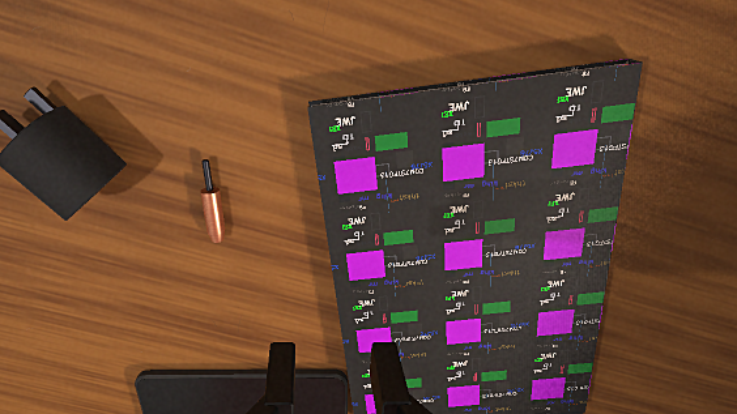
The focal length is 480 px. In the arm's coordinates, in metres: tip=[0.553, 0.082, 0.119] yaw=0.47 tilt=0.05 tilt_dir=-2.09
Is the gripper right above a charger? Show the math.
Charger: pixel (56, 156)
Where the gripper would land: (332, 226)
Offset right in the picture ≈ -0.132 m
Offset up in the picture ≈ 0.048 m
Picture right, in the arm's axes = (cos(yaw), sin(yaw)) = (cos(0.47), sin(0.47)) = (0.892, 0.453)
Picture up, in the arm's axes = (-sin(yaw), cos(yaw)) = (-0.453, 0.892)
Move = offset right × picture right + offset up × picture up = -0.132 × (0.892, 0.453) + 0.048 × (-0.453, 0.892) = (-0.139, -0.017) m
Goal = tip + move = (0.553, 0.082) + (-0.139, -0.017) = (0.414, 0.065) m
Distance to move = √((-0.139)² + (-0.017)²) = 0.140 m
Lined up (within 0.02 m)? 0.140 ≥ 0.02, so no
